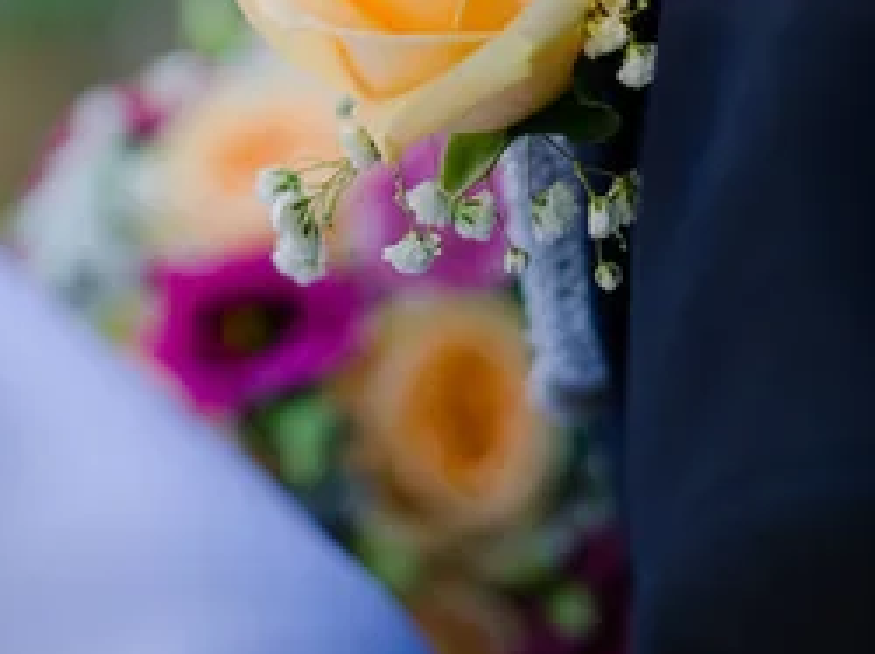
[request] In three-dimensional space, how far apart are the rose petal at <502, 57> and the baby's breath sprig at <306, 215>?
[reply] 45 mm
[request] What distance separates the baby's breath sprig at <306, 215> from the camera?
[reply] 598 mm
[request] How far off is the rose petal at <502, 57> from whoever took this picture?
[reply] 570 mm
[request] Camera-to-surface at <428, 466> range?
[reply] 831 mm
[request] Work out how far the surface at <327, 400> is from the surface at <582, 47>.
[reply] 278 mm
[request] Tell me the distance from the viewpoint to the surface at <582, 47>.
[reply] 582 mm
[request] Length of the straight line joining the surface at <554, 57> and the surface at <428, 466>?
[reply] 275 mm
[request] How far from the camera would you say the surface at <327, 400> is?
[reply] 843 mm
